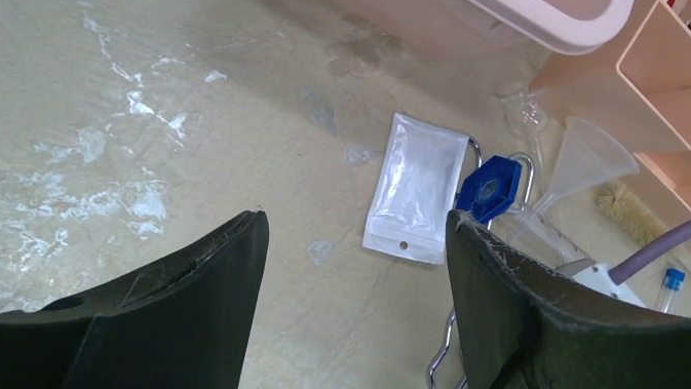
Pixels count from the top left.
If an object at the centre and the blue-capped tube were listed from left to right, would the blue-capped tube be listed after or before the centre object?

after

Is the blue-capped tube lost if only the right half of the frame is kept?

no

